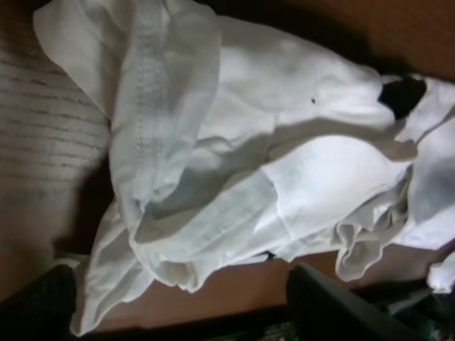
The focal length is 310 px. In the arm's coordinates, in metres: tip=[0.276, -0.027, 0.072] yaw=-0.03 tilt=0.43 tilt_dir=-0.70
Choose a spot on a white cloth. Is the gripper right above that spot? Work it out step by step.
White cloth: pixel (261, 164)
Going straight down, the gripper lands at: (145, 191)
Offset right in the image ≈ 0.064 m
Offset up in the image ≈ -0.014 m, ignoring height (the point only appears above the landing spot because of the viewpoint)
Image right, in the arm's axes = (cos(yaw), sin(yaw)) = (cos(-0.03), sin(-0.03)) = (1.000, -0.030)
Image up, in the arm's axes = (-sin(yaw), cos(yaw)) = (0.030, 1.000)
Move = offset right * image right + offset up * image up = 0.064 * (1.000, -0.030) + (-0.014) * (0.030, 1.000) = (0.064, -0.016) m
New position = tip + move = (0.276, -0.027) + (0.064, -0.016) = (0.340, -0.043) m
Length of the move = sqrt(0.064^2 + (-0.016)^2) = 0.066 m
Lined up (within 0.02 m)? 0.066 >= 0.02, so no
